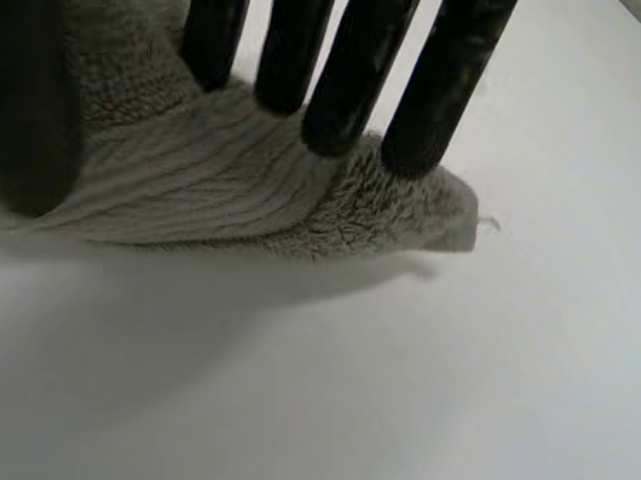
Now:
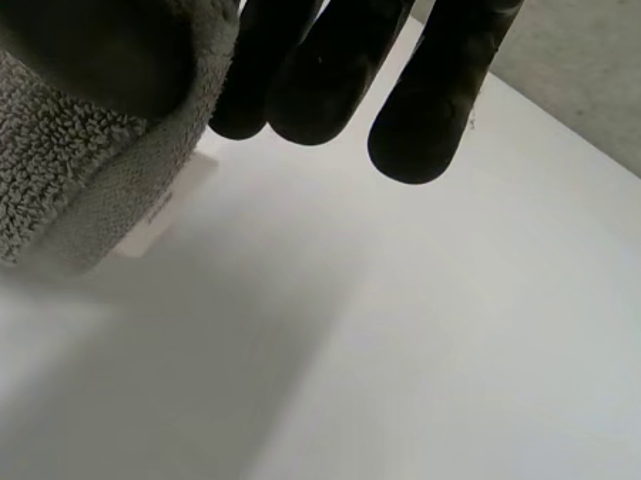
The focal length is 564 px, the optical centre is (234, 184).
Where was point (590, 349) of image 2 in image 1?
out of view
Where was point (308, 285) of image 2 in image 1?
[583, 393]
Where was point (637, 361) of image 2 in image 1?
out of view
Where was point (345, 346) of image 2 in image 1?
out of view
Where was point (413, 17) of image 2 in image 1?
out of view
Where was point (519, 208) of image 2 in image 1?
out of view
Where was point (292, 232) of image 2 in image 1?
[568, 323]
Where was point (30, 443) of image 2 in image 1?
out of view
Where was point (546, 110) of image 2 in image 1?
out of view
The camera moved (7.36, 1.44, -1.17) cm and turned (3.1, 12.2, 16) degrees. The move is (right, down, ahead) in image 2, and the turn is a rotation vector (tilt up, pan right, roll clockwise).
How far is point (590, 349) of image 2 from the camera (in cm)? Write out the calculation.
Match in image 1: out of view, so can't triangulate
Depth ≈ 30.4 cm
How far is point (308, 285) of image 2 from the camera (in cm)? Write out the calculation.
Match in image 1: (583, 393)
Lens distortion: small
Without the rotation = (583, 393) rotated by (-3.1, -12.2, -16) degrees = (482, 324)
Shift in x = 482 - 308 = 174 px
Pixels from centre = 482 - 234 = 248 px
Depth = (focal length * move right - pixels from centre * move ahead) / shift = (564 * 7.36 - 248 * (-1.17)) / 174 = (4151.04 - (-290.16)) / 174 = 4441.2 / 174 = 25.5 cm
